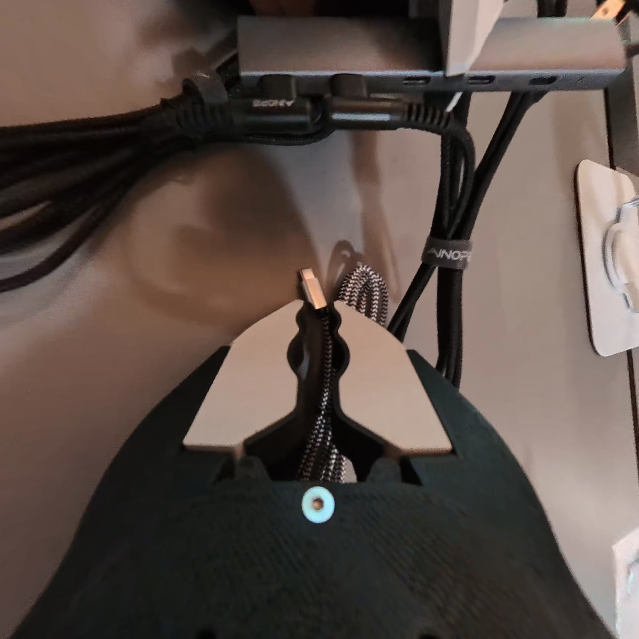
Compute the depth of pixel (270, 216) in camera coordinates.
Around 5.6 in
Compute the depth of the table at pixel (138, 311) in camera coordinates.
Around 4.5 in
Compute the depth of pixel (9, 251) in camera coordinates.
Around 3.9 in
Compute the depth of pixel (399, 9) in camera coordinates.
Around 4.1 in
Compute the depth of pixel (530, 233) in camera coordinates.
Around 10.1 in
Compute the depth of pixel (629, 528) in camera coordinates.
Around 12.6 in
